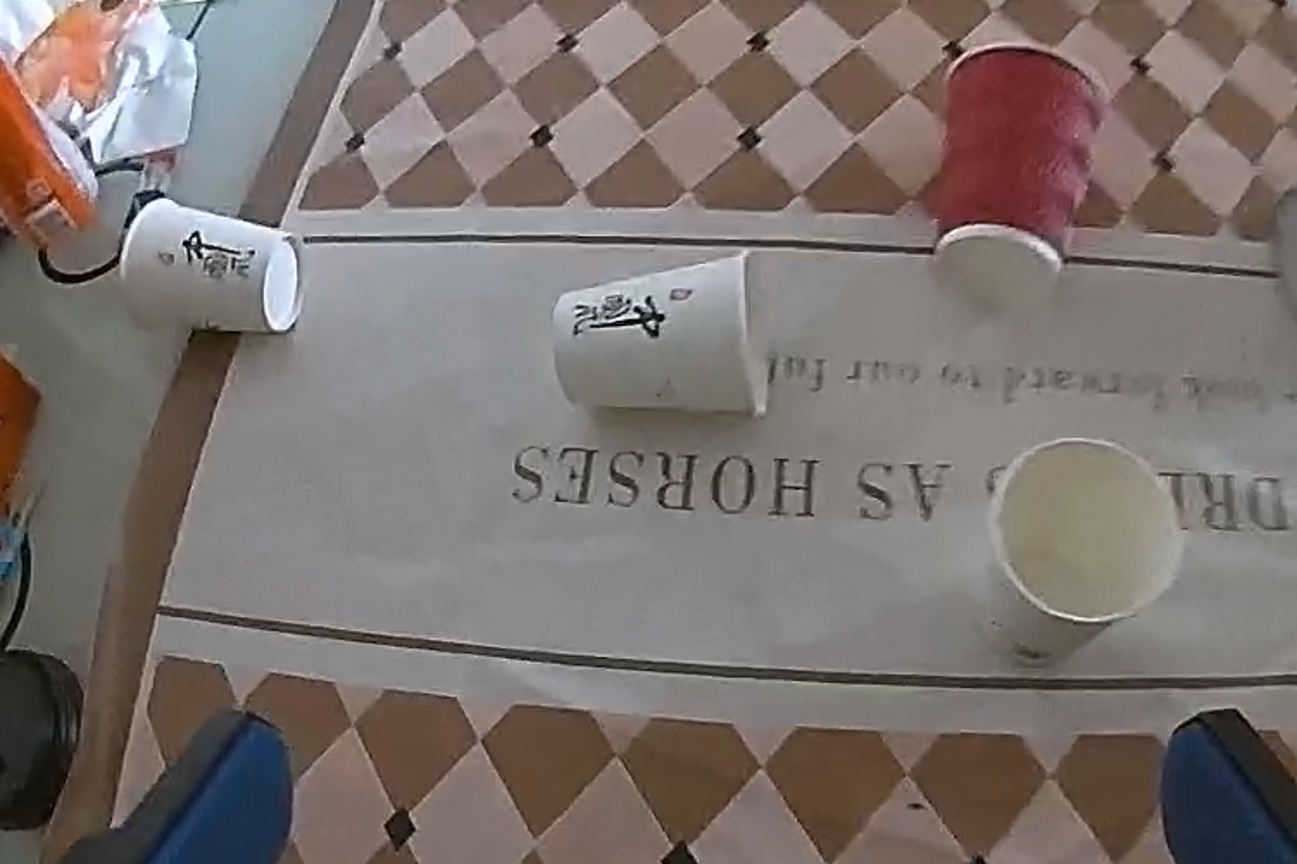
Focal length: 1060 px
> In this frame rotated by 180 degrees, is the white paper cup @ [659, 338] to the left or right of the white printed cup @ [190, 269]?
left
> From the viewpoint of someone looking back toward the camera, is the white paper cup @ [659, 338] right of the white printed cup @ [190, 269]?
no
